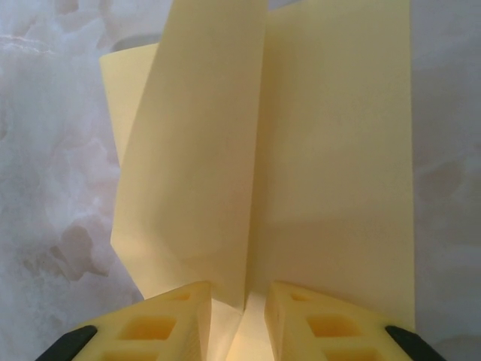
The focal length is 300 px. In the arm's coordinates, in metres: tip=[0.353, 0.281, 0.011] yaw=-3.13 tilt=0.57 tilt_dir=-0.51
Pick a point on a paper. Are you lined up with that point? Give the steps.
Paper: pixel (329, 229)
Where the gripper would land: (245, 292)
Offset right in the picture ≈ 0.025 m
Offset up in the picture ≈ 0.025 m
Picture right, in the arm's axes = (cos(yaw), sin(yaw)) = (cos(-3.13), sin(-3.13)) = (-1.000, -0.012)
Picture up, in the arm's axes = (-sin(yaw), cos(yaw)) = (0.012, -1.000)
Move = offset right * picture right + offset up * picture up = 0.025 * (-1.000, -0.012) + 0.025 * (0.012, -1.000) = (-0.025, -0.025) m
Target = tip + move = (0.353, 0.281) + (-0.025, -0.025) = (0.328, 0.256) m
Distance to move = sqrt((-0.025)^2 + (-0.025)^2) = 0.035 m
Lined up (within 0.02 m)? 0.035 >= 0.02, so no
